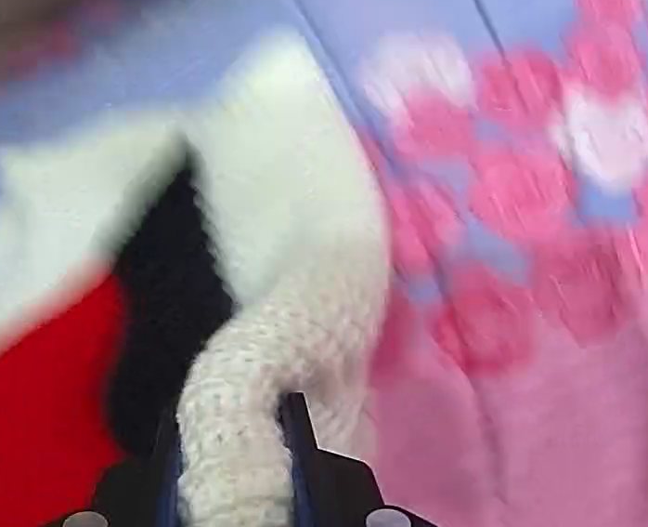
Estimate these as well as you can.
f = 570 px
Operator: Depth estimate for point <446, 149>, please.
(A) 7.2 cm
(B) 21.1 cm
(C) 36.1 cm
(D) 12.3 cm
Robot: B
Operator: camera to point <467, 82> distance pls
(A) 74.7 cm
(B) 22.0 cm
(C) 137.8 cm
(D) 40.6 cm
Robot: B
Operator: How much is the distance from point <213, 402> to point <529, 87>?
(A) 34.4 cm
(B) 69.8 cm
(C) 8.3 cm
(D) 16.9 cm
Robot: D
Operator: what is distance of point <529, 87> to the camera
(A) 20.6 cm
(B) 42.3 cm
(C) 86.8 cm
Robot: A
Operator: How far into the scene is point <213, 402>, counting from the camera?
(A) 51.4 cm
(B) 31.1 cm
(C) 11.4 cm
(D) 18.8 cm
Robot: C
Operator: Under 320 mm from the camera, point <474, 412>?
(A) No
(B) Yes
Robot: B
